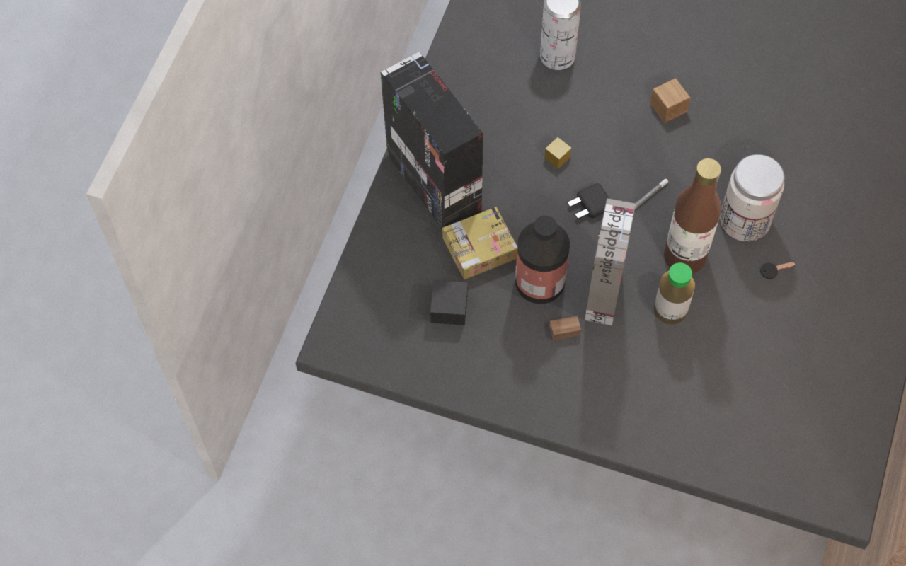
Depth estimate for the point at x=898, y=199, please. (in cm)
About 217 cm
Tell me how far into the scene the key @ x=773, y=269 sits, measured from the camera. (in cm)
About 211 cm
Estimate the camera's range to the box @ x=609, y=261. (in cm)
About 192 cm
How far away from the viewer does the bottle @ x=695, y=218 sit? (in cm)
About 199 cm
